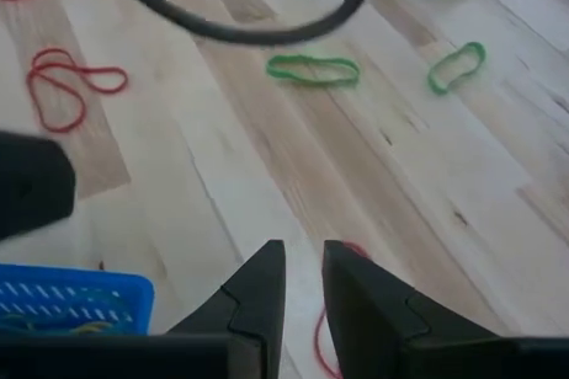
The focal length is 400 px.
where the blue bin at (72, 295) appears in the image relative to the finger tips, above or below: below
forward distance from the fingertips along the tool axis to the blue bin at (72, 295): 6.2 cm
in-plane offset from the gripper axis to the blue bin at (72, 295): left: 10.3 cm, down: 5.9 cm
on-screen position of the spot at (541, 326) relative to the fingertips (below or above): below
